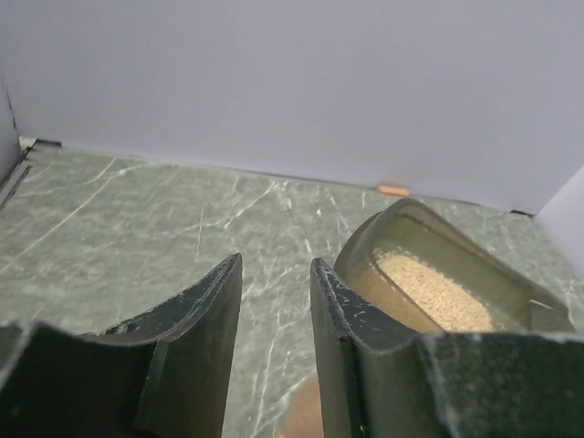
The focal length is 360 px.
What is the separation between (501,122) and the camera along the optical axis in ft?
2.445

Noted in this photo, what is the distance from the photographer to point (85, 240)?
1.669ft

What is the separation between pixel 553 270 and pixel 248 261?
0.671m

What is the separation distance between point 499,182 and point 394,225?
40.1 cm

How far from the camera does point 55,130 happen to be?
0.640 meters

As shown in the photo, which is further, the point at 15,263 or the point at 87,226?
the point at 87,226

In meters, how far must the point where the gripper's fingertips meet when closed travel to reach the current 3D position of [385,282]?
0.338

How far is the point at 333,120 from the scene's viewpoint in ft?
2.299

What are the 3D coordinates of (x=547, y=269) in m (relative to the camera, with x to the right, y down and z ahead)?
(0.554, 0.104, 0.764)

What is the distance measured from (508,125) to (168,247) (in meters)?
0.725

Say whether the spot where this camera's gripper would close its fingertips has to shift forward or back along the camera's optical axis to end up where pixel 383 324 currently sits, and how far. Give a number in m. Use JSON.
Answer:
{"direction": "back", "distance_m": 0.070}

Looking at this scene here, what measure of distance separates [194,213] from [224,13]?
12.52 inches

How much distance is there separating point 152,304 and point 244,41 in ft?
1.407

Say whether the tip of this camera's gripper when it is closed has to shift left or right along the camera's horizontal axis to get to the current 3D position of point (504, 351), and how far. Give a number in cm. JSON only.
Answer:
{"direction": "right", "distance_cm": 2.6}

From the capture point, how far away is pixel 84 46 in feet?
1.812

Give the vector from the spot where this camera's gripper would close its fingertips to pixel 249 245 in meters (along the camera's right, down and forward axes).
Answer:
(-0.062, 0.023, 0.437)

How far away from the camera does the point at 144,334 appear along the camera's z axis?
0.070m

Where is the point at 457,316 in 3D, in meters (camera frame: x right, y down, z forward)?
(0.267, 0.152, 0.569)

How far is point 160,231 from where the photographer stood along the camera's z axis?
0.559 meters

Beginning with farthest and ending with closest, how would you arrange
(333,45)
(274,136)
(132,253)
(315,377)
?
(274,136), (333,45), (132,253), (315,377)

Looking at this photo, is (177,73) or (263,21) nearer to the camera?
(263,21)

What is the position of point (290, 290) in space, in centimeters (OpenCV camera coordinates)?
(0.0, 10.5, 54.1)

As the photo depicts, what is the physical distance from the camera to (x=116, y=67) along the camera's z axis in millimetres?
580

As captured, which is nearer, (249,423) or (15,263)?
(249,423)

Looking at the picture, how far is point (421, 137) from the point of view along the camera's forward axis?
752mm

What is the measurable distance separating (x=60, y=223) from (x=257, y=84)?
1.271 ft

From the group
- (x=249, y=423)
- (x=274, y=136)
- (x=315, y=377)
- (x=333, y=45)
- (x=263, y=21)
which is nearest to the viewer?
(x=249, y=423)
